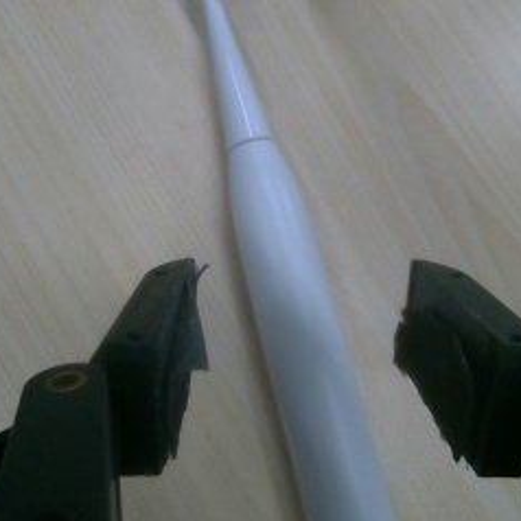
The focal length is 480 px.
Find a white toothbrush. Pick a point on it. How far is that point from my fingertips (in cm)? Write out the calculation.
Where the fingertips would meet: at (295, 290), depth: about 11.2 cm
White toothbrush: at (283, 285), depth: about 13.8 cm
Forward = object depth - fingertip depth = 13.8 - 11.2 = 2.6 cm
Right of the fingertips: about -0.1 cm
Down from the fingertips: about 0.0 cm
Distance = sqrt(forward^2 + right^2 + down^2) = sqrt(2.6^2 + (-0.1)^2 + 0.0^2) = 2.6 cm
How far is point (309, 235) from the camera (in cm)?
14.8
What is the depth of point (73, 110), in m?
0.164
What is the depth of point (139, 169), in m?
0.164
